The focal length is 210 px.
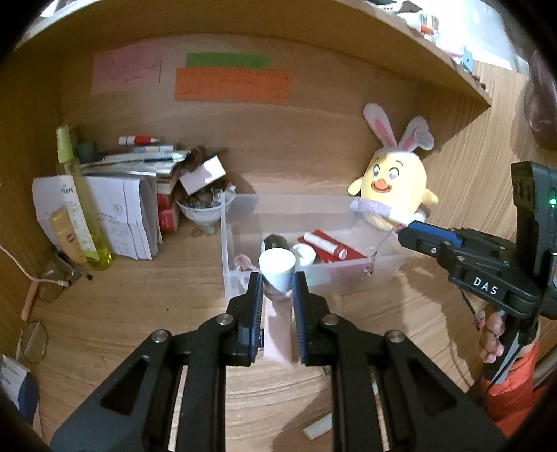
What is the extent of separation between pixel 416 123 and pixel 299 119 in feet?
0.905

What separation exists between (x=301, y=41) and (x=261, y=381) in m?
0.508

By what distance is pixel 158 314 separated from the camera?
0.217 meters

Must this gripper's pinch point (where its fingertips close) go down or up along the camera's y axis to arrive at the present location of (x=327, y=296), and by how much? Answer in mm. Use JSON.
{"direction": "down", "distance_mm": 64}

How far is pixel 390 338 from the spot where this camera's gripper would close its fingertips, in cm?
8.0

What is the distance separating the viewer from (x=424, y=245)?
15.1cm

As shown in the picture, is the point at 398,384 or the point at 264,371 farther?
the point at 264,371

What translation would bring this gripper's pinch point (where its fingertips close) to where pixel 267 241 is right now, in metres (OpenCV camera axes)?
(-0.015, -0.012, 0.169)

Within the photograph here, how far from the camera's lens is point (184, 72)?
0.888ft

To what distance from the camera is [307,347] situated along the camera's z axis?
6.7 centimetres

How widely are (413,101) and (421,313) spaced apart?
481 mm

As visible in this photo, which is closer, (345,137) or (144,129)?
(144,129)

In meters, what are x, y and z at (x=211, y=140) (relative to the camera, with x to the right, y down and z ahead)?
(-0.123, -0.157, 0.362)

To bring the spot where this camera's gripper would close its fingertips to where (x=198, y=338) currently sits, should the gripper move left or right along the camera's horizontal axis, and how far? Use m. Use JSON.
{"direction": "left", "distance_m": 0.029}

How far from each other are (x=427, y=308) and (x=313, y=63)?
1.572 feet

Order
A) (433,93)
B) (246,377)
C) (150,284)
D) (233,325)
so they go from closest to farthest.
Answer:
(233,325) → (246,377) → (150,284) → (433,93)

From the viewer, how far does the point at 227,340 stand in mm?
71

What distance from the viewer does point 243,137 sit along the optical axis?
0.376m

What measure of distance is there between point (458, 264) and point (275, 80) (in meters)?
0.383

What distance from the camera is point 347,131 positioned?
416 millimetres

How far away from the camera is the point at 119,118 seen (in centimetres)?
27.5

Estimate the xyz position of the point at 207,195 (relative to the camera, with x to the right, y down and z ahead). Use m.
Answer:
(-0.115, -0.047, 0.333)

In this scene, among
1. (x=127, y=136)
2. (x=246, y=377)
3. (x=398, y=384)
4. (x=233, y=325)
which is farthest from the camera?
(x=127, y=136)

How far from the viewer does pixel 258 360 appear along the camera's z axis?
19.6 cm

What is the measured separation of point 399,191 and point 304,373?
1.152ft

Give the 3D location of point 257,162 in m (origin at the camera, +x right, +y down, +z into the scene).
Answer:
(-0.040, -0.124, 0.413)

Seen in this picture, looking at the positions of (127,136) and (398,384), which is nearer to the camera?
(398,384)
